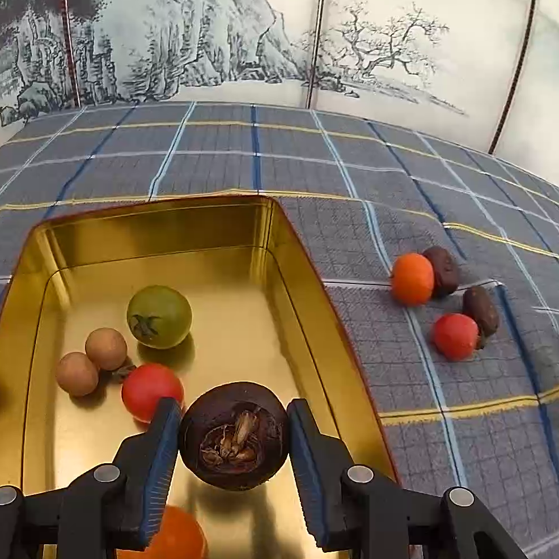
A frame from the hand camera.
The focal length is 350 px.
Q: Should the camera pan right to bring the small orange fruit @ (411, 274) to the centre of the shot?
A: yes
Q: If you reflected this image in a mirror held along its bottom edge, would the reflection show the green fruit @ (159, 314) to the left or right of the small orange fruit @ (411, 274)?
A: left
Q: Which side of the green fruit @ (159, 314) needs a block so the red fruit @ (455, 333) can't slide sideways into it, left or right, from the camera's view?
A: right
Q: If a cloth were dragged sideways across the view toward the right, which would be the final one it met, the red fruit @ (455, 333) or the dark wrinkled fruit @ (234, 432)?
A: the red fruit
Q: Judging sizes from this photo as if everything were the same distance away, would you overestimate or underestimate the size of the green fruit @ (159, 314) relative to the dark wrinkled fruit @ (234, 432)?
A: underestimate
